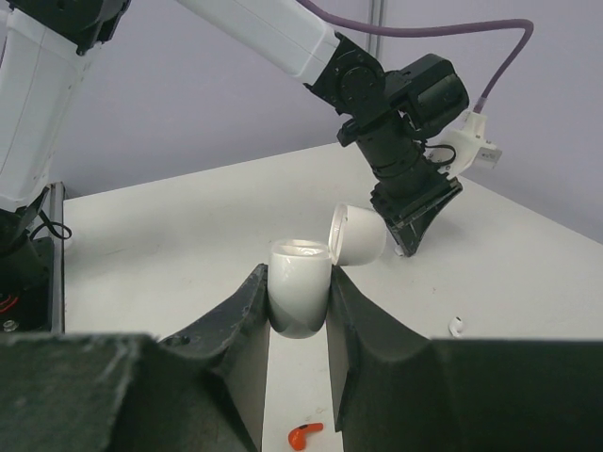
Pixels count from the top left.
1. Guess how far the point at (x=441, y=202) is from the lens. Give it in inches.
17.8 in
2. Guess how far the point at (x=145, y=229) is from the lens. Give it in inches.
22.4 in
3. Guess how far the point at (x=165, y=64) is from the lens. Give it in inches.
27.3 in
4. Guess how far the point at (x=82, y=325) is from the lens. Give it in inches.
16.1 in
